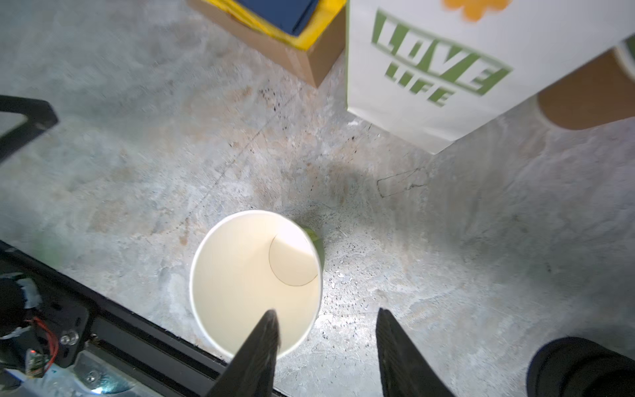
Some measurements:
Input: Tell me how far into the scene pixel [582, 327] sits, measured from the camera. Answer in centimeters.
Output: 21.1 centimeters
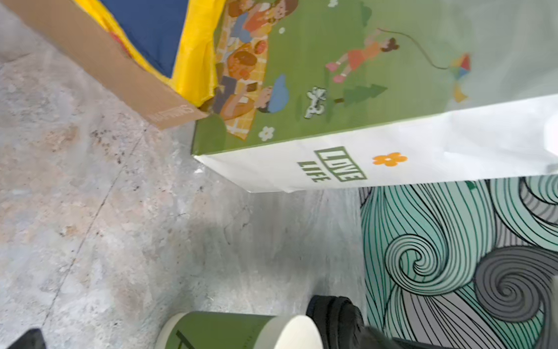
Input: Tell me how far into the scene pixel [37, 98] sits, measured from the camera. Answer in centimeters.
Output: 18.9 centimeters
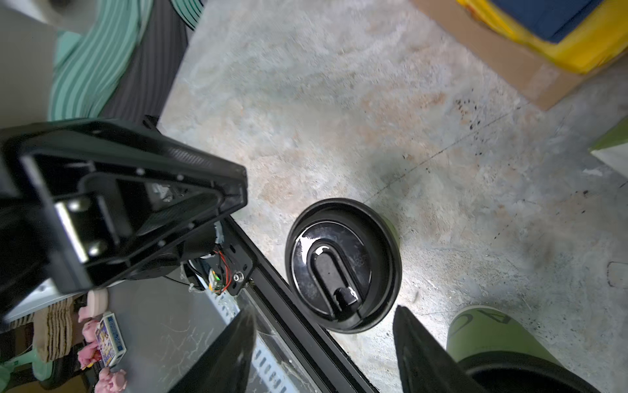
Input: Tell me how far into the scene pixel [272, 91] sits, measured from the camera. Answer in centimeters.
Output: 32.9 centimeters
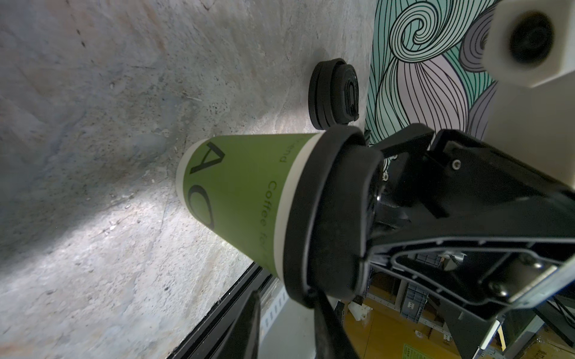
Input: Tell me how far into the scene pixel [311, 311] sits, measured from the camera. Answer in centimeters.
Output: 45.3 centimeters
